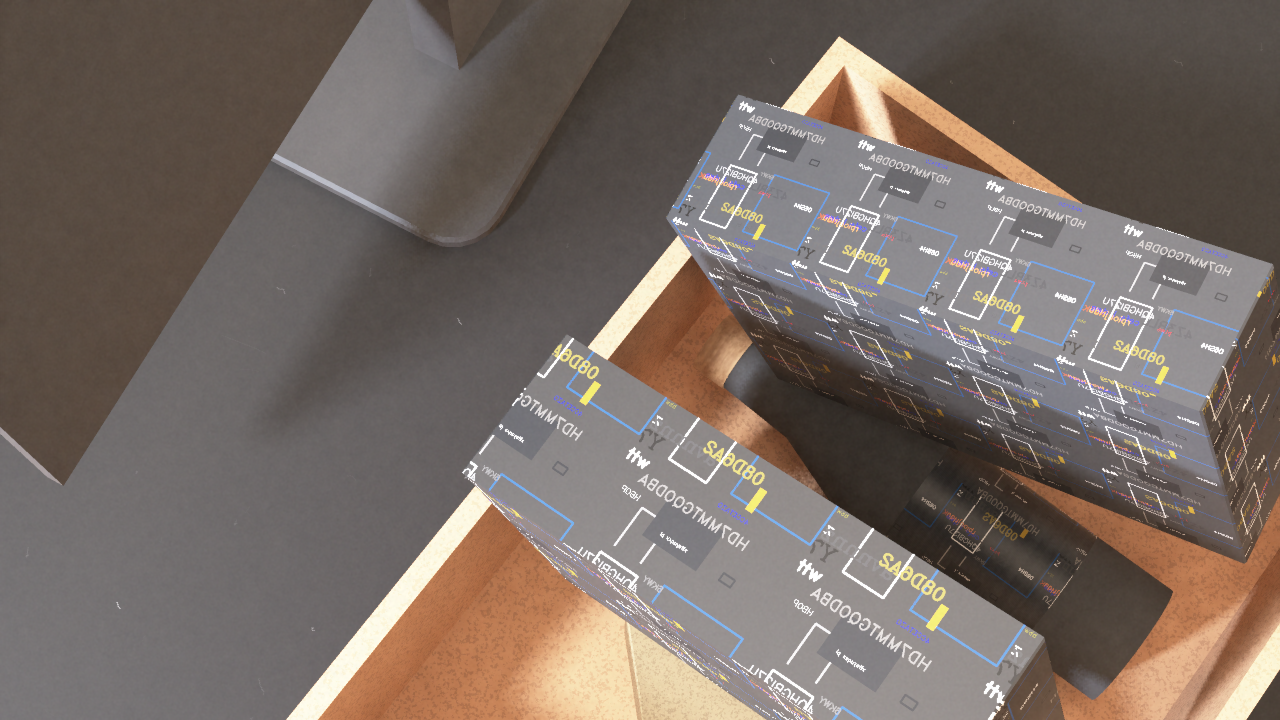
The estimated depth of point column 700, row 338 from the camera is 97.3 cm.
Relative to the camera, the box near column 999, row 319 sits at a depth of 72.6 cm.
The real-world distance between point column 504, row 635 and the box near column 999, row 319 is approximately 31.1 cm.
